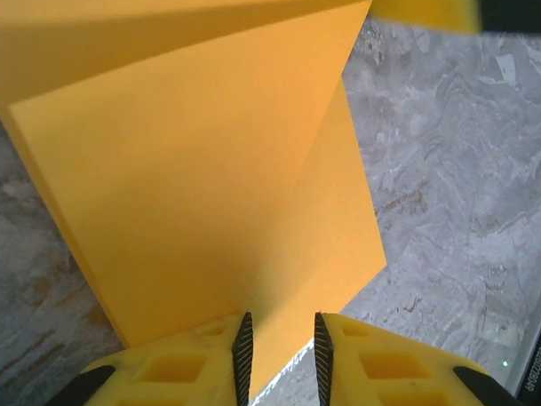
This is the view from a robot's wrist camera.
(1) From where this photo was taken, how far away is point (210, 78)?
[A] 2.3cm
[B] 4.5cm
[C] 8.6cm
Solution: C
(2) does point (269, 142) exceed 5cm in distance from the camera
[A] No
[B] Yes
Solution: B
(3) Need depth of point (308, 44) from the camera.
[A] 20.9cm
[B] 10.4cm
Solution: B
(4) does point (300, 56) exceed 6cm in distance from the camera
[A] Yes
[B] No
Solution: A
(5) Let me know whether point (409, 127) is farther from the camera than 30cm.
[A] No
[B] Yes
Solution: A
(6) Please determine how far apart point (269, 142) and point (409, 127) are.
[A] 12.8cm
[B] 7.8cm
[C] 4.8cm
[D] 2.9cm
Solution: B
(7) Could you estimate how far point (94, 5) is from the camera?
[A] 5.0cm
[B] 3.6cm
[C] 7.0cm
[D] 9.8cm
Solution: C
